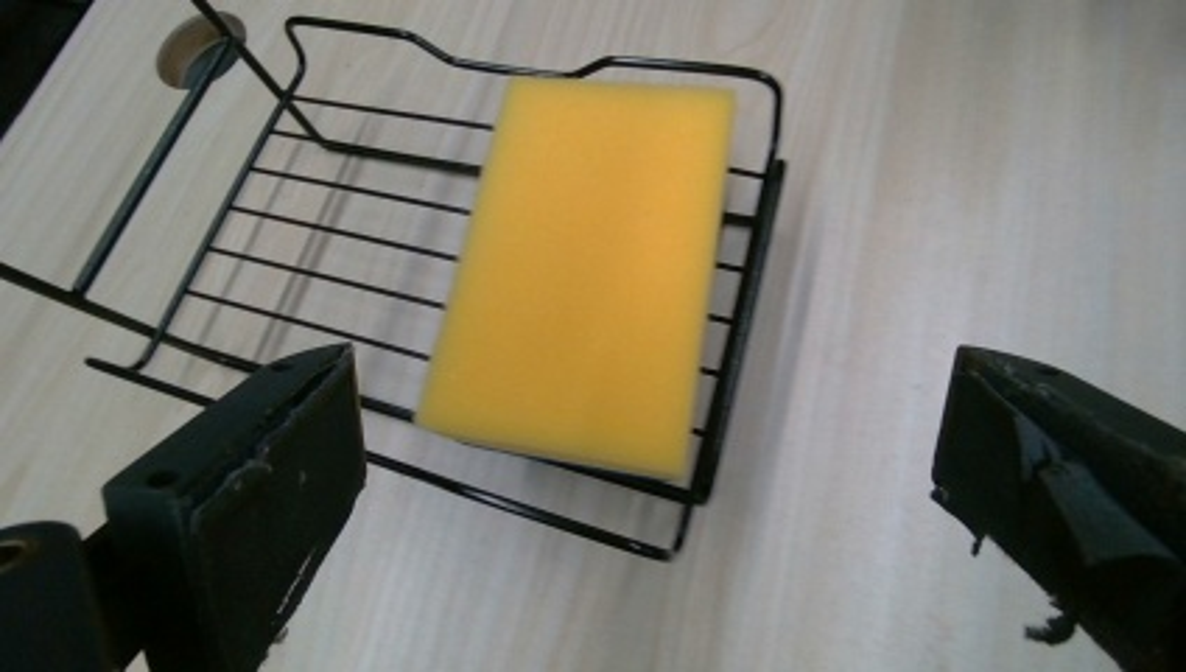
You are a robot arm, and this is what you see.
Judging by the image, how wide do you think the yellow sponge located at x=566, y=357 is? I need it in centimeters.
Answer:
6.8cm.
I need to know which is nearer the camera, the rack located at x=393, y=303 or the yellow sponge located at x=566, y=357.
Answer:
The yellow sponge.
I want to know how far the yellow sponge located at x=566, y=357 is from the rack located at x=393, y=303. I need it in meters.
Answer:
0.117m.
